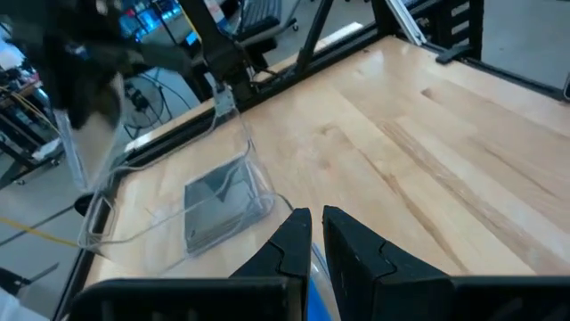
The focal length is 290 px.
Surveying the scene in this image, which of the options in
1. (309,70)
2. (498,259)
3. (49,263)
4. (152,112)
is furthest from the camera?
(152,112)

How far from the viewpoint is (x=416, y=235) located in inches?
11.87

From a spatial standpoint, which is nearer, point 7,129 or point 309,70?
point 309,70

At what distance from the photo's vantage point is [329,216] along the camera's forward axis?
0.319ft

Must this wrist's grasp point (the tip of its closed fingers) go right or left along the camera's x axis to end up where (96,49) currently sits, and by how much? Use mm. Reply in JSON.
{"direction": "left", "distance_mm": 170}

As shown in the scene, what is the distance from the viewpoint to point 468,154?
1.137ft

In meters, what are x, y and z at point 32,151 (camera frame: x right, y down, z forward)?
(-3.172, -0.155, 3.549)

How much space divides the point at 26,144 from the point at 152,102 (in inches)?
71.55

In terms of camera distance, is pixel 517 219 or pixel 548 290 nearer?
pixel 548 290

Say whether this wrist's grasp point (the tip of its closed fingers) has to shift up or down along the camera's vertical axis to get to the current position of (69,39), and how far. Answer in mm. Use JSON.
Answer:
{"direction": "up", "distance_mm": 118}

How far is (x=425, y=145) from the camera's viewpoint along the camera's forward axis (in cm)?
38.5

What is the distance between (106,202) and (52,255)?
2.192 meters

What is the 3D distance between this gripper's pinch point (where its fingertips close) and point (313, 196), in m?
0.293

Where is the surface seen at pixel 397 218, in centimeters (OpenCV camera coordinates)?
(12.5, 6.2, 32.6)

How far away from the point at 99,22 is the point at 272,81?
47.3 centimetres

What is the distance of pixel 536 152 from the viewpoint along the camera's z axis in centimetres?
31.4

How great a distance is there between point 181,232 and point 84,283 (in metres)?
0.182

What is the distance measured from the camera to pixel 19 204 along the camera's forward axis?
3081mm

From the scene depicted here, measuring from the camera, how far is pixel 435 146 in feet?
1.233

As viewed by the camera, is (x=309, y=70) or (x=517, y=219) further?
(x=309, y=70)

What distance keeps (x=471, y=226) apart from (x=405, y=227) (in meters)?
0.062

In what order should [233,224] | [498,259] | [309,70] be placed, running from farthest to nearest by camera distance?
[309,70]
[233,224]
[498,259]

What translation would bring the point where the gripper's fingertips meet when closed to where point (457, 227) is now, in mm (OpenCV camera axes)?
(163, 46, 181)

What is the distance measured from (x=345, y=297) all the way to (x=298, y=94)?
577 millimetres

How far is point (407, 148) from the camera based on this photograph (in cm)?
39.3

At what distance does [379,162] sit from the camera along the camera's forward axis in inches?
15.55

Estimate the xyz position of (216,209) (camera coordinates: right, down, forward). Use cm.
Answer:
(-11.2, 7.2, 46.0)
